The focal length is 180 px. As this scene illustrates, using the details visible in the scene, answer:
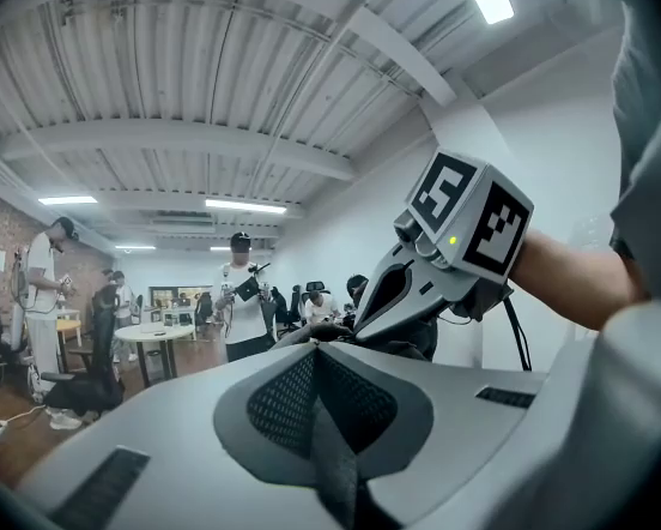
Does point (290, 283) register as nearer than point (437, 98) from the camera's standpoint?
No

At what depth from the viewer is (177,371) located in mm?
1998

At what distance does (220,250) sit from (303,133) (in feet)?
12.163

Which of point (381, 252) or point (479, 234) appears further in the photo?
point (381, 252)

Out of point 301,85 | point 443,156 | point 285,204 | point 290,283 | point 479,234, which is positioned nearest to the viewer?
point 479,234

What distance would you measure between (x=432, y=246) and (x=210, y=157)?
2.897 meters

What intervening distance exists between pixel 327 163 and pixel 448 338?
261.7 cm

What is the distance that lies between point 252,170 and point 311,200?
4.738 feet

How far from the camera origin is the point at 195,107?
114.3 cm

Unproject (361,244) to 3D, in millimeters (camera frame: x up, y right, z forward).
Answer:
(312, 459, 2685)

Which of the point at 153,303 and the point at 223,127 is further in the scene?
the point at 153,303

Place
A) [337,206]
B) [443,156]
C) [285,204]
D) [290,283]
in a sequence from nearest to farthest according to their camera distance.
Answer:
[443,156], [337,206], [285,204], [290,283]

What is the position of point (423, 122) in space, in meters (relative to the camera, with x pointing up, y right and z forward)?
(1.635, 1.127, 1.647)

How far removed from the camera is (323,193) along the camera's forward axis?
329.6 cm

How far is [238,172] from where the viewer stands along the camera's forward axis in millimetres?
2404

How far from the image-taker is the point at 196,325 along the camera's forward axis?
369.0 cm

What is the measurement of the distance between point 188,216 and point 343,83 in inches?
154.41

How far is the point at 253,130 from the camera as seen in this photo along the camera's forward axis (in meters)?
1.676

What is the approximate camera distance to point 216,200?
6.798 ft

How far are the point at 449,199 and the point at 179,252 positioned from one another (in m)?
5.591

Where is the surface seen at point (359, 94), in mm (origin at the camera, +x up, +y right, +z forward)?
(1794, 347, 1440)

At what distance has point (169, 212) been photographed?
295.4 centimetres

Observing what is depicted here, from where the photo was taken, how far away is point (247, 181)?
2.710 meters
